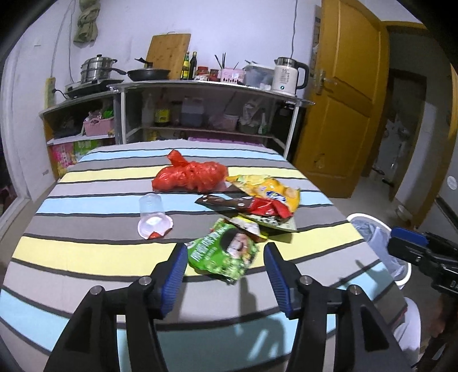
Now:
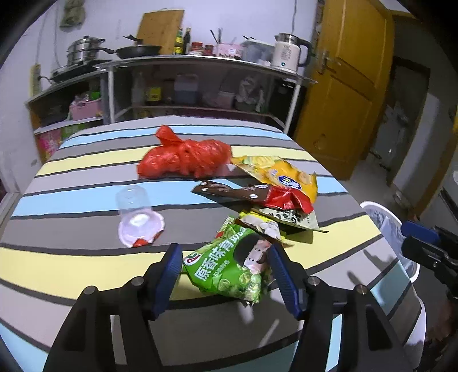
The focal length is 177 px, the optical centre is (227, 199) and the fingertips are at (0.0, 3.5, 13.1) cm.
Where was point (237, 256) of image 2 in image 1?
[222, 245]
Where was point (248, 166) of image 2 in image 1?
[241, 182]
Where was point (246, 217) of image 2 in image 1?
[234, 219]
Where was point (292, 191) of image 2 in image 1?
[273, 201]
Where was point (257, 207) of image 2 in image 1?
[244, 214]
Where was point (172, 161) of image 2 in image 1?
[180, 178]
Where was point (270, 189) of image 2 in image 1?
[254, 199]
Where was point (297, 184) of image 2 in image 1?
[283, 197]
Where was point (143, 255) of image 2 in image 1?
[155, 244]
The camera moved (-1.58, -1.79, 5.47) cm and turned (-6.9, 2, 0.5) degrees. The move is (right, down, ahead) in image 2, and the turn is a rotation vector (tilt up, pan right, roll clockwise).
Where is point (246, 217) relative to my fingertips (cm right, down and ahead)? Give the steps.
In image 1: (234, 219)
Lens distortion: small
Corrected for the turn = (234, 219) rotated by (6.9, -2, -0.5) degrees = (228, 198)
Parallax in y = 198 - 217 = -19 px
Pixels from centre = 198 - 199 = -1 px
Depth = (focal length × move down - pixels from centre × move ahead) / parallax = (177 × (-1.79) - (-1) × 5.47) / (-19) = (-316.83 - (-5.47)) / (-19) = -311.36 / (-19) = 16.4 cm
Right of the camera = (x - centre x) × depth / focal length = (246 - 227) × 16.4 / 177 = 1.8 cm
Down from the camera = (y - centre y) × depth / focal length = (217 - 199) × 16.4 / 177 = 1.7 cm
Offset = (right, down, depth) - fingertips = (1.8, 1.7, 16.4) - (0.0, 3.5, 13.1) = (1.8, -1.8, 3.3) cm
Would closing now pinch that exact spot? no
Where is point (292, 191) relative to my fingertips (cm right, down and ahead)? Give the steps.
In image 1: (273, 201)
Lens distortion: too large to triangulate
Depth ≈ 18.0 cm
Right of the camera ≈ 7.0 cm
Down from the camera ≈ -0.9 cm
Offset = (right, down, depth) - fingertips = (7.0, -0.9, 18.0) - (0.0, 3.5, 13.1) = (7.0, -4.4, 4.9) cm
Would closing now pinch that exact spot? no
